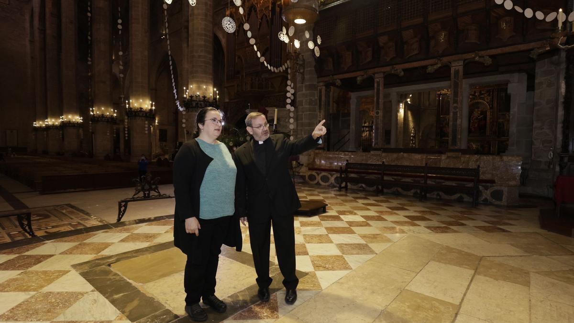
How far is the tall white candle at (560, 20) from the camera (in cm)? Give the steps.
Opposite edges: (561, 8), (559, 30)
Real size ≈ 34.4 cm
Apparent size = sqrt((561 - 559)^2 + (30 - 8)^2) = 22 px
Focal length ≈ 270 px
Depth = focal length * real size / apparent size = 270 * 34.4 / 22 = 422.2 cm
